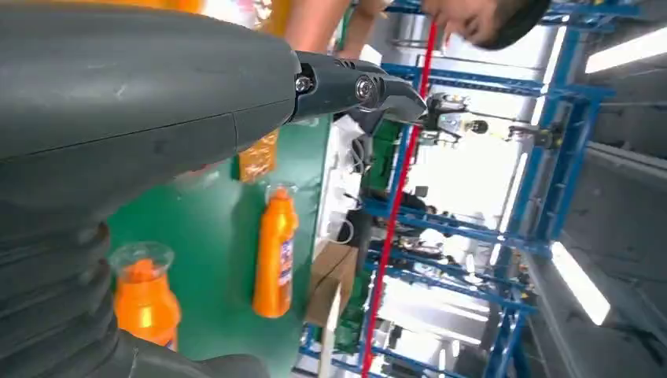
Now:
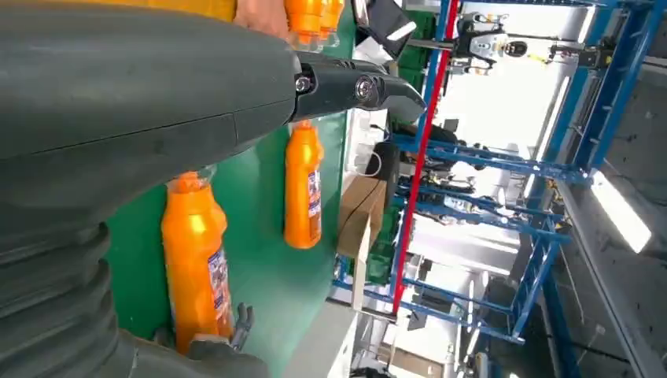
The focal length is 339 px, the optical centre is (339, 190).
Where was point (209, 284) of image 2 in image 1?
hidden
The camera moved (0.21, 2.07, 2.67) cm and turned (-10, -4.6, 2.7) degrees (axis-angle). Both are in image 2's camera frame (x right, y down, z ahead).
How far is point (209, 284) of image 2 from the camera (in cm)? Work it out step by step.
Match in image 1: hidden, so can't triangulate
Depth by eye ≈ 38.8 cm
